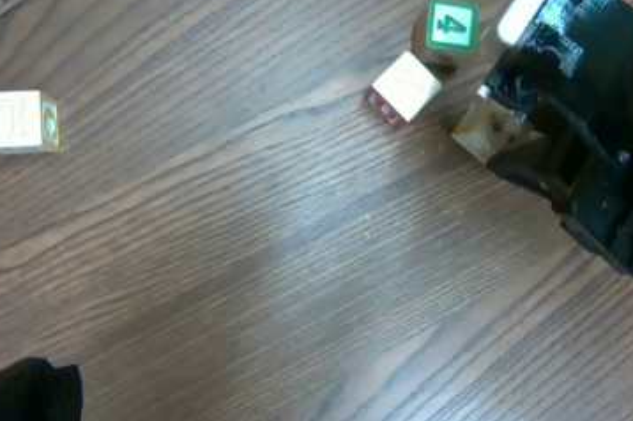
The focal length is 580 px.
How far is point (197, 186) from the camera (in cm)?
34.2
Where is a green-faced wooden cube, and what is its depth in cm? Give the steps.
Pixel: (448, 22)
Opposite edges: (414, 31), (476, 31)
Apparent size = 476 - 414 = 62 px
Actual size ≈ 3.6 cm
Distance = focal length · actual size / apparent size = 580 · 3.6 / 62 = 33.7 cm
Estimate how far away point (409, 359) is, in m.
0.35
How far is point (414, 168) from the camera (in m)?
0.36
